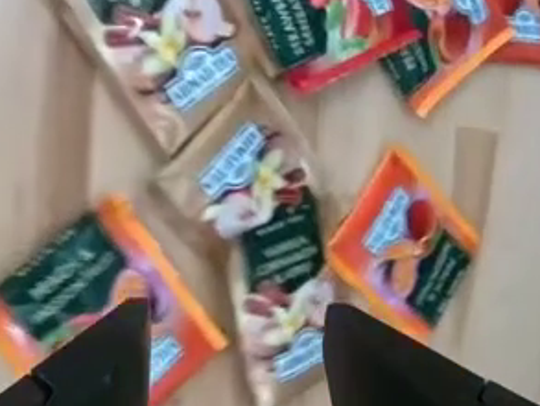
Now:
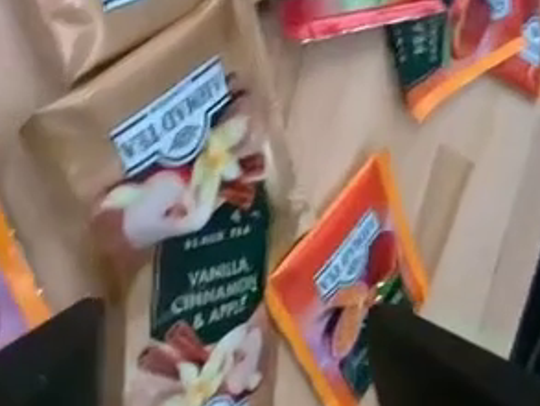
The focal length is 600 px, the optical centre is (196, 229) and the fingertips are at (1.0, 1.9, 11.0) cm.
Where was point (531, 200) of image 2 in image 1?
out of view
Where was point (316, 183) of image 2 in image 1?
[350, 178]
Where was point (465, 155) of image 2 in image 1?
[487, 128]
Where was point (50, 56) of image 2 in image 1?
[155, 147]
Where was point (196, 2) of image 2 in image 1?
[231, 93]
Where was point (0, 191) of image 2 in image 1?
[145, 222]
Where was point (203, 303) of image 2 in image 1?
[278, 268]
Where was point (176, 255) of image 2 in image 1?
[253, 240]
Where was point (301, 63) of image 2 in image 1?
[317, 102]
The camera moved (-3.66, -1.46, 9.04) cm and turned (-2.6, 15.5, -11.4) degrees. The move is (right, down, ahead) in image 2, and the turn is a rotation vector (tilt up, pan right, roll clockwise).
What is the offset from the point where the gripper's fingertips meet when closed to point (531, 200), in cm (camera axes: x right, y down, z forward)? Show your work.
Match in image 1: out of view, so can't triangulate
Depth by eye ≈ 28.7 cm
Right of the camera ≈ 16.2 cm
Down from the camera ≈ -1.4 cm
From the fingertips = (right, down, depth) - fingertips = (16.2, -1.4, 28.7) - (1.0, 1.9, 11.0) = (15.2, -3.3, 17.7) cm
Would the fingertips close on that exact spot? no
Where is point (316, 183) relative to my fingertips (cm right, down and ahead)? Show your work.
Match in image 1: (350, 178)
Lens distortion: small
Corrected for the turn = (350, 178) rotated by (2.6, -15.5, 11.4) degrees = (195, 167)
Shift in x = 195 - 316 = -121 px
Pixels from centre = 195 - 196 = -1 px
Depth = (focal length * move right - pixels from centre * move ahead) / shift = (600 * (-3.66) - (-1) * 9.04) / (-121) = (-2196 - (-9.04)) / (-121) = -2186.96 / (-121) = 18.1 cm
Right of the camera = (x - centre x) * depth / focal length = (316 - 196) * 18.1 / 600 = 3.6 cm
Down from the camera = (y - centre y) * depth / focal length = (183 - 229) * 18.1 / 600 = -1.4 cm
From the fingertips = (right, down, depth) - fingertips = (3.6, -1.4, 18.1) - (1.0, 1.9, 11.0) = (2.6, -3.3, 7.1) cm
Would the fingertips close on that exact spot? no
